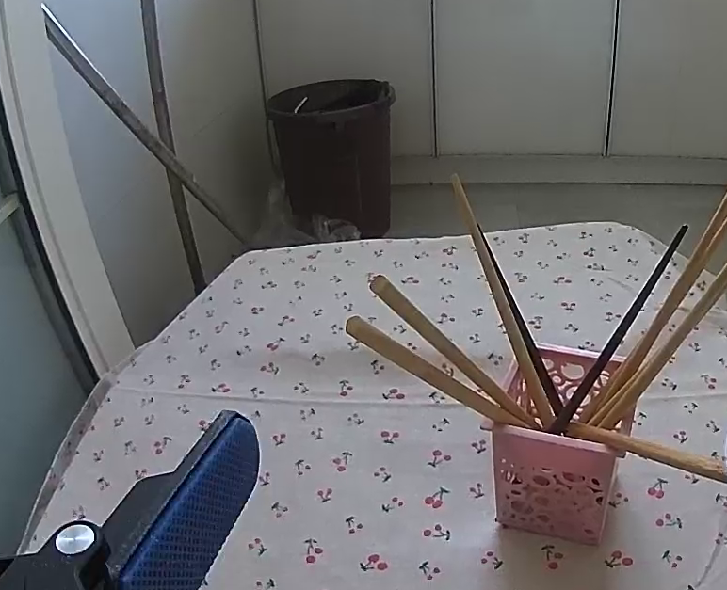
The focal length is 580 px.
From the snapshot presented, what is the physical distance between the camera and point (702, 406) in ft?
1.306

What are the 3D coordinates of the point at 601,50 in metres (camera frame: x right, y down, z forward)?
(0.503, -0.539, 1.114)

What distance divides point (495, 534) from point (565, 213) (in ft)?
3.297

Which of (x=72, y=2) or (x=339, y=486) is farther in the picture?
(x=72, y=2)

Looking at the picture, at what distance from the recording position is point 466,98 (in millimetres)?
1236

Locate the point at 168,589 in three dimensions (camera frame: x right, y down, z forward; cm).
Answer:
(-3.4, 4.7, 8.1)

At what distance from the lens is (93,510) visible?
393 mm

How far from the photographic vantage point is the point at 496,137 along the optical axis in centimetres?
128.2

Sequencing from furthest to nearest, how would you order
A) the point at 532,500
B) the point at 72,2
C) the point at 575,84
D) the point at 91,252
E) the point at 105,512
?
1. the point at 575,84
2. the point at 72,2
3. the point at 91,252
4. the point at 105,512
5. the point at 532,500

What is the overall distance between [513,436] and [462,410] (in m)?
0.153

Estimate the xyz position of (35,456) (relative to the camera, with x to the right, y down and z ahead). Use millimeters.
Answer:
(-309, 148, 459)

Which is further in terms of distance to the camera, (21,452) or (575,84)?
(575,84)

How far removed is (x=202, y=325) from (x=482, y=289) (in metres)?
0.284

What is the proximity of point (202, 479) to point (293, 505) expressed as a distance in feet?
1.027

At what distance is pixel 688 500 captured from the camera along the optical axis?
332 mm

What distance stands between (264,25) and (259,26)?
1.2 centimetres

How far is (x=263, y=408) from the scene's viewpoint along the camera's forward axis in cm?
47.0

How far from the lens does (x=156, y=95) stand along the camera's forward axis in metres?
0.698

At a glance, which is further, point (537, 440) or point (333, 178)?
point (333, 178)

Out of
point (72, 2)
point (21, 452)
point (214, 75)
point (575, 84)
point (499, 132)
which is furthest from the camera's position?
point (499, 132)

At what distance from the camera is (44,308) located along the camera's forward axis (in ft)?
1.600

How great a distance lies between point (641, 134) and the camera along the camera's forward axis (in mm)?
1211

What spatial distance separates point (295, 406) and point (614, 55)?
1.074m
